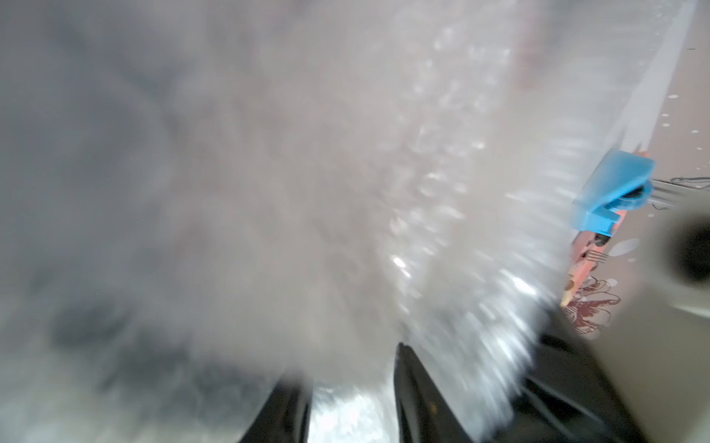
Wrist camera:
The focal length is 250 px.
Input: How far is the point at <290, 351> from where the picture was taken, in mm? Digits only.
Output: 94
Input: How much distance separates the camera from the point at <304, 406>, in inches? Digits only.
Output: 3.2
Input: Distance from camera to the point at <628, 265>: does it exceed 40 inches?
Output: No.
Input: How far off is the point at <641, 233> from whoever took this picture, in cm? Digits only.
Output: 61.8
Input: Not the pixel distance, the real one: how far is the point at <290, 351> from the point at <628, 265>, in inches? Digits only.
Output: 34.5
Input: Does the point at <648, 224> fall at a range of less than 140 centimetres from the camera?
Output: Yes.
